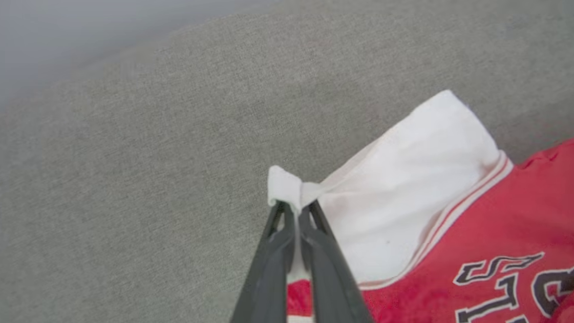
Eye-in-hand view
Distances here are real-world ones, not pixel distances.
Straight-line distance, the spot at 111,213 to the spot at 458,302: 0.279 m.
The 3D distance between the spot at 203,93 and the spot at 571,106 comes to 0.333 m.
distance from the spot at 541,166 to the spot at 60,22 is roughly 0.494 m
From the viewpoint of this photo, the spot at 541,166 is 0.190 m away.
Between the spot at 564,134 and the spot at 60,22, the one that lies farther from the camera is the spot at 60,22.
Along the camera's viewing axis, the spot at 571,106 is 0.209 m out.
